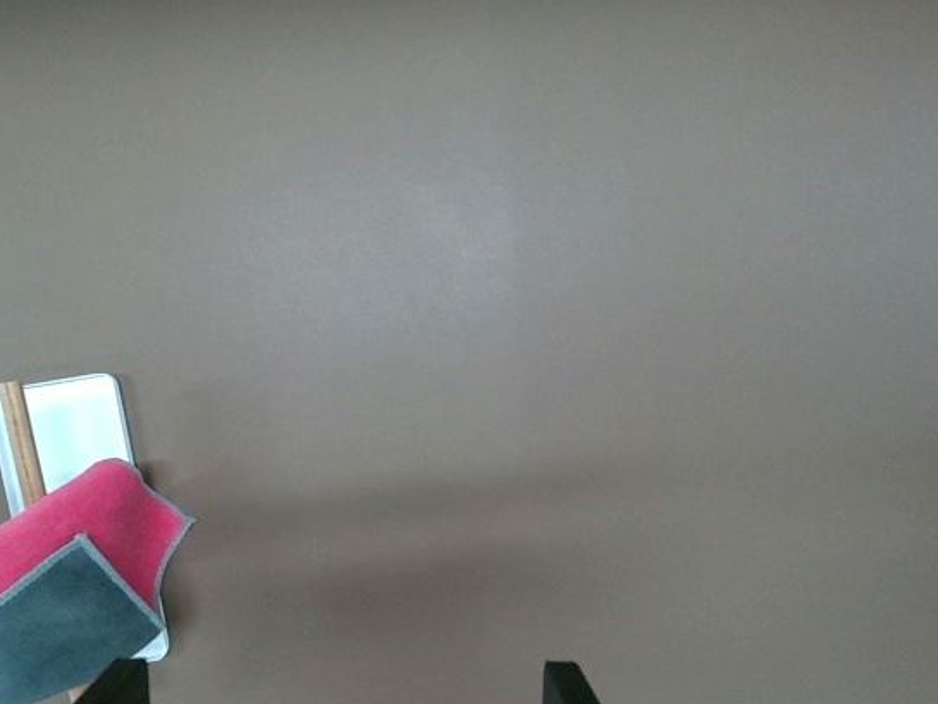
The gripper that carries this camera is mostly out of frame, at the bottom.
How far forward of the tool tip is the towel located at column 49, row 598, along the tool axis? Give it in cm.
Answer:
Approximately 25.0 centimetres
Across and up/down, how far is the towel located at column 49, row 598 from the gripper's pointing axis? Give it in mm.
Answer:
208 millimetres to the left / 72 millimetres down
